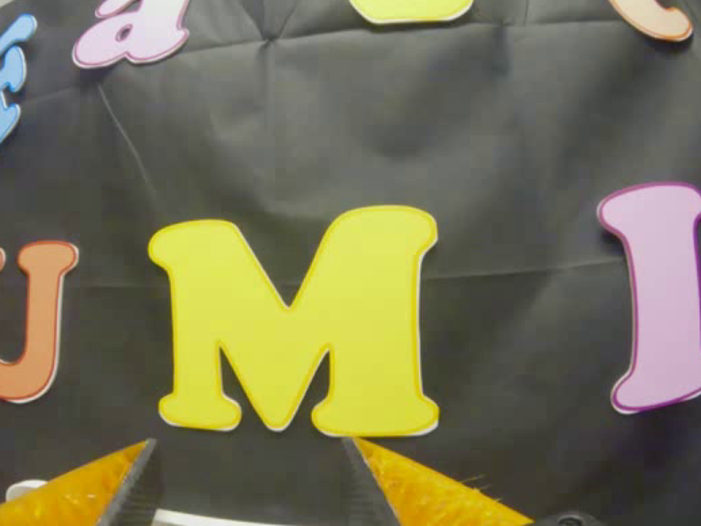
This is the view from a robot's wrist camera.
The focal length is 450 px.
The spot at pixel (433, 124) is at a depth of 507 mm.
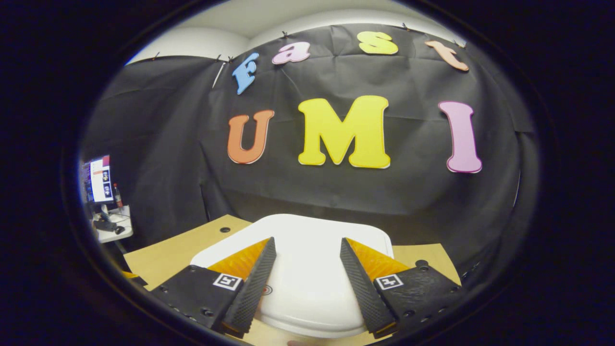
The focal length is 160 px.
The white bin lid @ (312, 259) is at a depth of 151 mm.
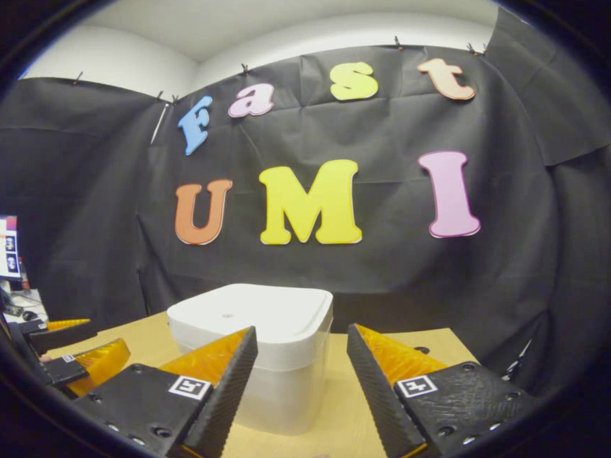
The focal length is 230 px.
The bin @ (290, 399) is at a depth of 201 mm.
